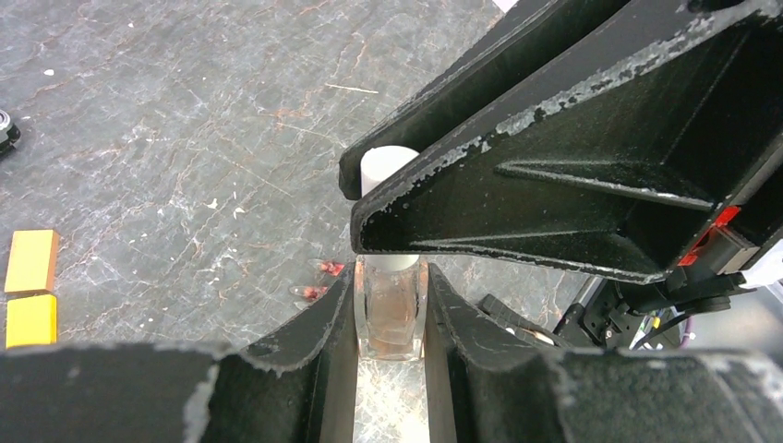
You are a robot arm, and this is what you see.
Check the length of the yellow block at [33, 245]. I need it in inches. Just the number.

2.0

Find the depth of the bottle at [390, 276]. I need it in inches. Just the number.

4.4

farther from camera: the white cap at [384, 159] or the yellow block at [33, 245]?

yellow block

